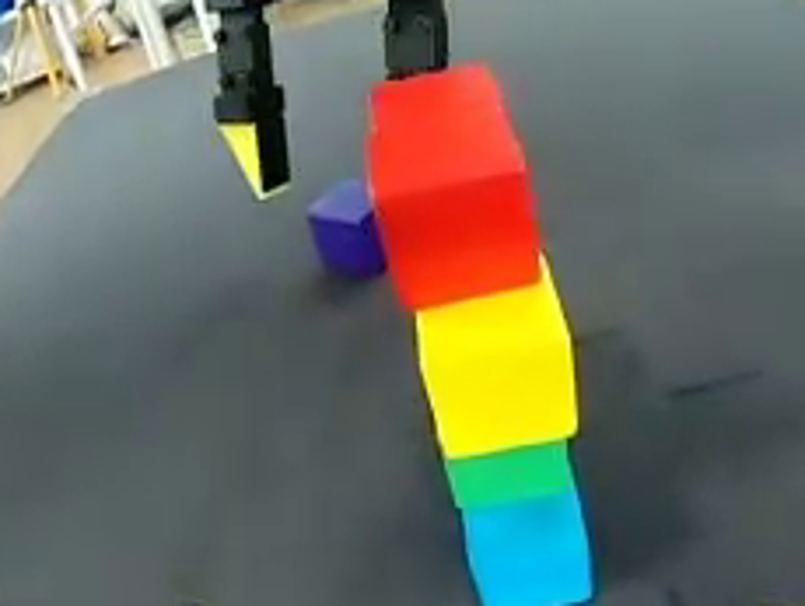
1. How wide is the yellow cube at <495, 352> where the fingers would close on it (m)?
0.029 m.
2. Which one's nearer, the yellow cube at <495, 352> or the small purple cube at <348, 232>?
The yellow cube.
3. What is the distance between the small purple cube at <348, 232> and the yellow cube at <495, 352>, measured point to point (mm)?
181 mm.
